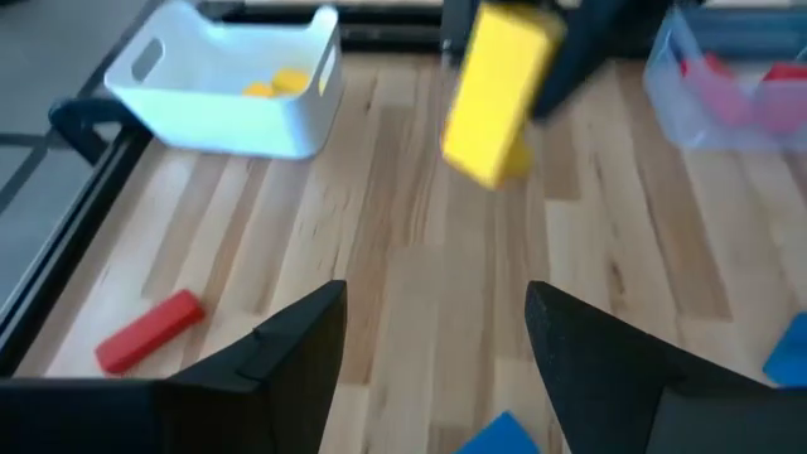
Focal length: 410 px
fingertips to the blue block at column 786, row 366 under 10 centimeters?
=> no
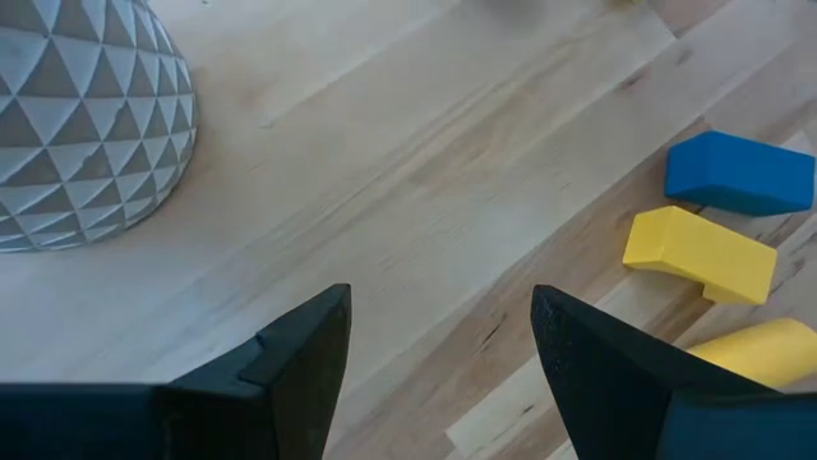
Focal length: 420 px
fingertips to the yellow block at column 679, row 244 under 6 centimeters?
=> no
